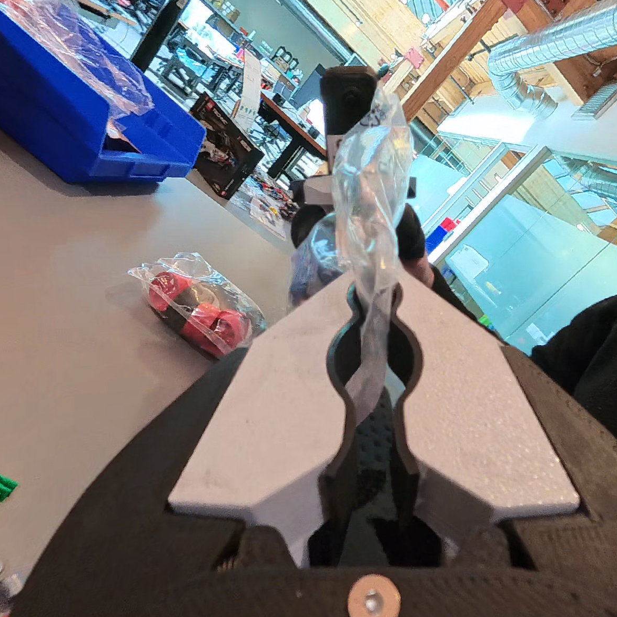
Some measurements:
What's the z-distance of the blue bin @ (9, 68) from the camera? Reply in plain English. About 47.0 cm from the camera.
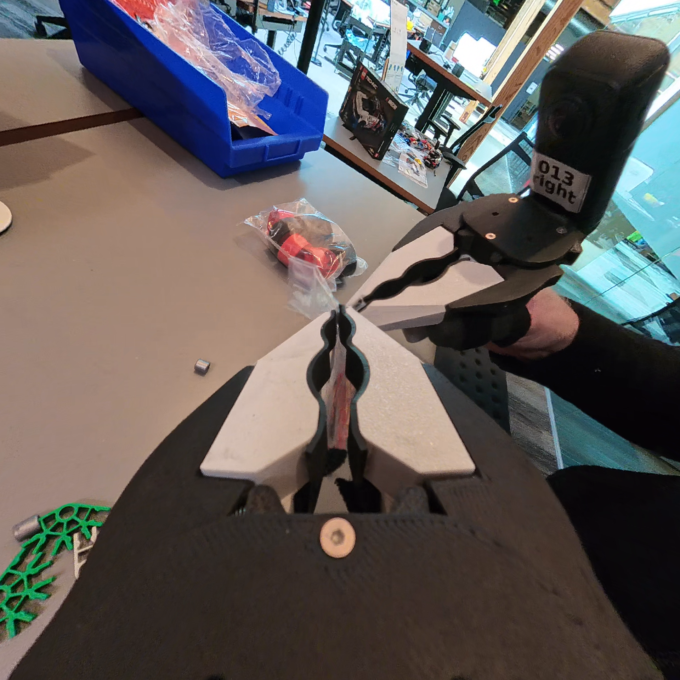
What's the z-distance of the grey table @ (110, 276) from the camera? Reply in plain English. About 24.8 cm from the camera.
